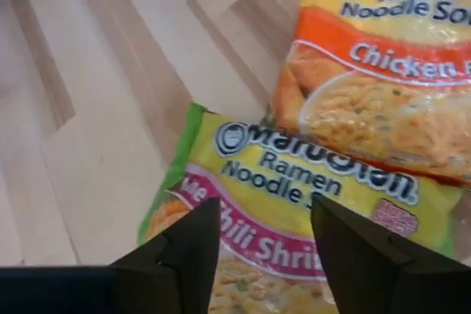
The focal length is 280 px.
**If sunlight bounced off a mirror at the green chili shrimp ramen packet at (288, 212) and landed on the orange chicken noodle soup packet at (408, 96), which way in the frame would the reflected light travel, left or right?**
right

**Reading the image line by line, starting at the top like a page of text, which of the orange chicken noodle soup packet at (408, 96) or the green chili shrimp ramen packet at (288, 212) comes later?**
the green chili shrimp ramen packet

**Looking from the camera, should the label 'the orange chicken noodle soup packet at (408, 96) is on the left of the green chili shrimp ramen packet at (288, 212)' be rejected?**
yes

